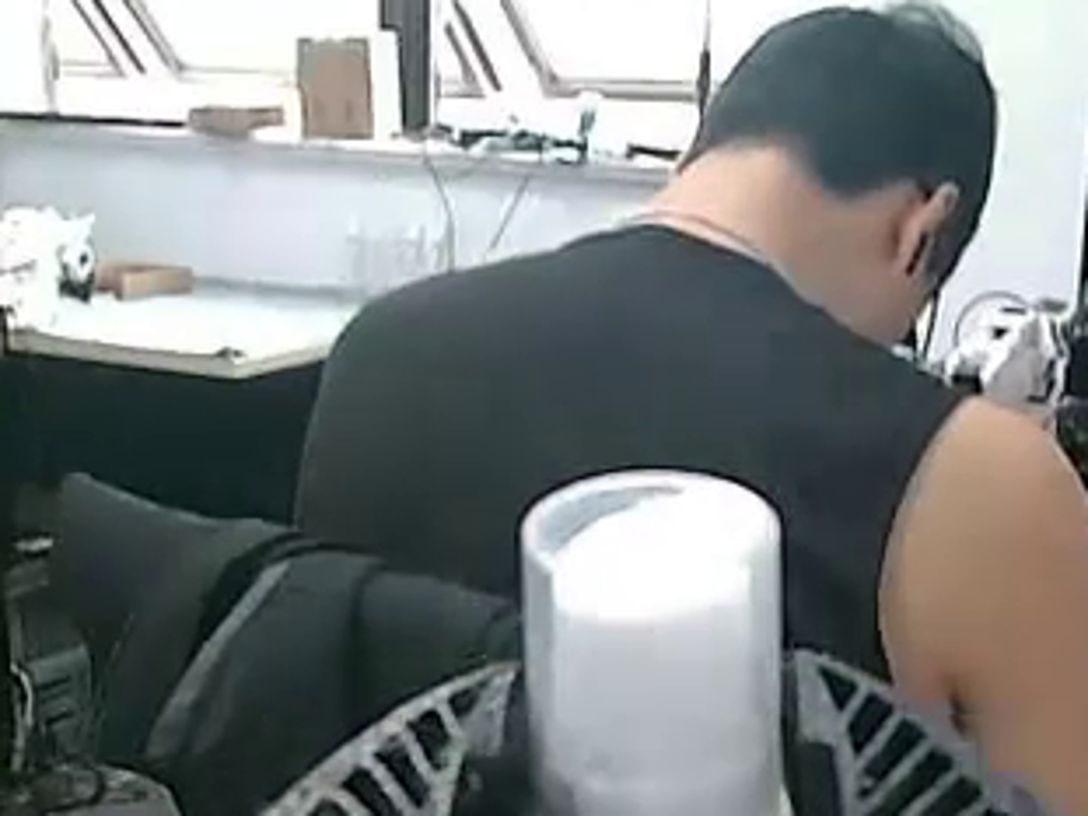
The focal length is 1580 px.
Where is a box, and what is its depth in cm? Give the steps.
Location: (351, 75)
Endpoints: (346, 38), (351, 136)
Span in pixels = √((351 - 346)² + (136 - 38)²) = 98 px
Physical span ≈ 13.5 cm
Depth = focal length × physical span / span in pixels = 1580 × 13.5 / 98 = 217.7 cm
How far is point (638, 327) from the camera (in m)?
0.76
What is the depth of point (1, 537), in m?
2.11
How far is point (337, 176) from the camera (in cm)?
229.1
